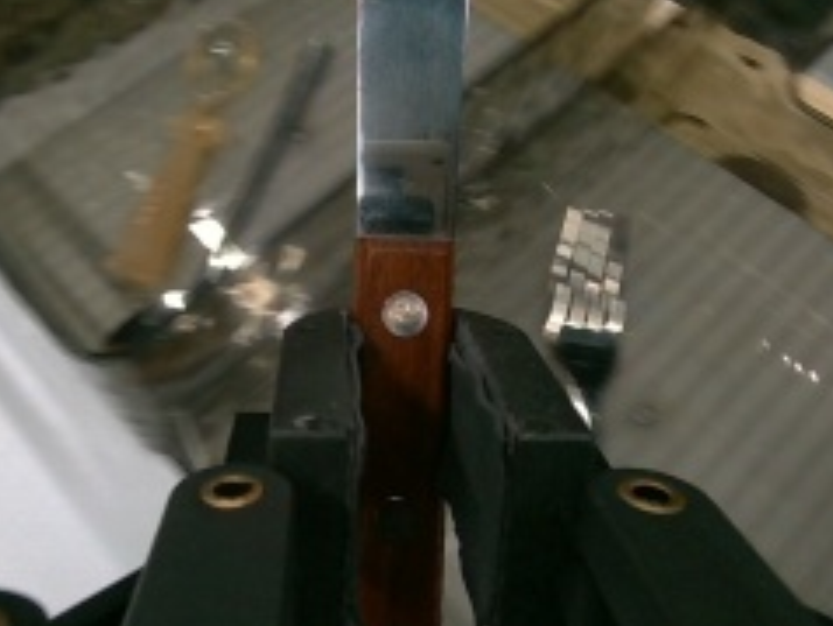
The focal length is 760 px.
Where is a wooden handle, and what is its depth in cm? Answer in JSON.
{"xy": [145, 257], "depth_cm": 29.1}
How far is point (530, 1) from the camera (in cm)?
34.0
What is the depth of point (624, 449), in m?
0.249
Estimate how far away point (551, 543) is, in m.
0.072
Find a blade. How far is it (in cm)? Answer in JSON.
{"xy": [407, 106], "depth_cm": 8.8}
